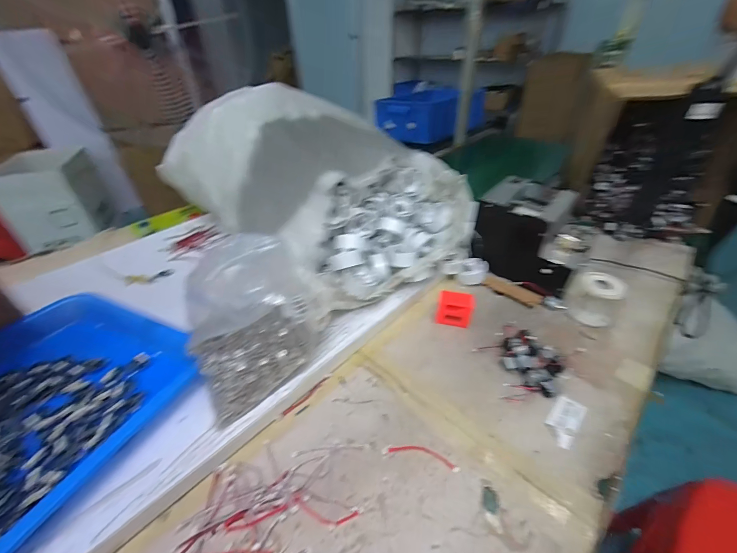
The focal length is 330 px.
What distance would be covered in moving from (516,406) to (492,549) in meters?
0.16

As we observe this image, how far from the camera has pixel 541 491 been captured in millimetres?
348

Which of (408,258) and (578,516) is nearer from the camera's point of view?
(578,516)

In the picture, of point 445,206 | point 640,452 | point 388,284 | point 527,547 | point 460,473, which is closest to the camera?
point 527,547

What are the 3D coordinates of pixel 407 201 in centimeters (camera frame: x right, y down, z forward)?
(8.1, -15.3, 67.4)

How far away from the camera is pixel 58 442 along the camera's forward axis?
386mm

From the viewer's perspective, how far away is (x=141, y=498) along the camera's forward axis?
34.6 cm

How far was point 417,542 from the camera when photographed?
320 mm

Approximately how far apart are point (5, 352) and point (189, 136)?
552 mm

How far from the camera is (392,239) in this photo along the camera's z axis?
615 millimetres

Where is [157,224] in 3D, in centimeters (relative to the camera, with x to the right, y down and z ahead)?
(-58.1, -14.3, 90.5)

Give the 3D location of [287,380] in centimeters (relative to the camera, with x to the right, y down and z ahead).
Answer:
(-10.7, 13.8, 43.5)

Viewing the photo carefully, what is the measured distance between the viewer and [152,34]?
1220 millimetres

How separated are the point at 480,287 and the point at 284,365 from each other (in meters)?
0.38

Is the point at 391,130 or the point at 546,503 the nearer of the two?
the point at 546,503

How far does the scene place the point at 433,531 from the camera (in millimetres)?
326

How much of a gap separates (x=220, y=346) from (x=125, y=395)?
0.16m

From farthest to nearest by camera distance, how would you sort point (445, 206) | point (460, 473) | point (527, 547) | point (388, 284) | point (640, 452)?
1. point (640, 452)
2. point (445, 206)
3. point (388, 284)
4. point (460, 473)
5. point (527, 547)

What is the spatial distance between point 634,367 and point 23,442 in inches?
30.61

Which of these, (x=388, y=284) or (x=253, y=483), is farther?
(x=388, y=284)

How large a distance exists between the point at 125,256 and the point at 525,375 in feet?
2.82

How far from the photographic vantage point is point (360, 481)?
0.37 metres

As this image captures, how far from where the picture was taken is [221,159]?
61.2 cm
